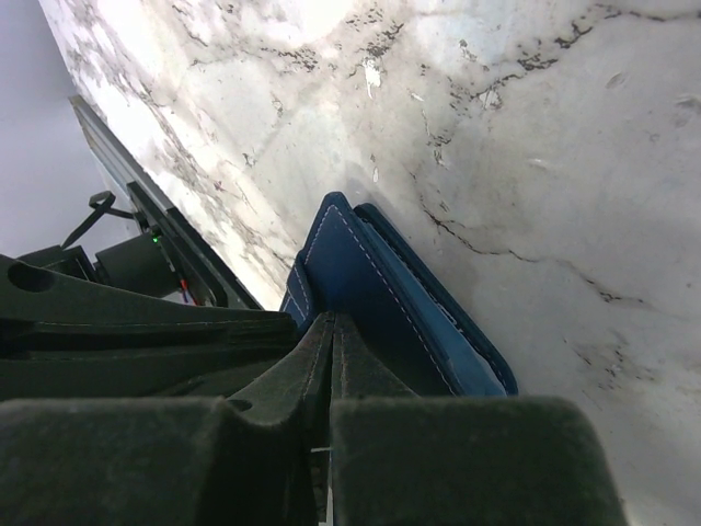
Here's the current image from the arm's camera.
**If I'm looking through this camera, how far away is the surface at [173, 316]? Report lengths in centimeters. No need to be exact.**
12cm

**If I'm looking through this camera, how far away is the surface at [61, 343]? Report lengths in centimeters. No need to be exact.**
10cm

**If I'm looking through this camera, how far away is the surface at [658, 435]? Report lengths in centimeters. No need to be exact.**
9cm

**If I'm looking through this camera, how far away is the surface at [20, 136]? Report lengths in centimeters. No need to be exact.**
52cm

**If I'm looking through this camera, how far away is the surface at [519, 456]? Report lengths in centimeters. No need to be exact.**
3cm

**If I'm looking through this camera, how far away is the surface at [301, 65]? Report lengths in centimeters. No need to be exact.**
13cm

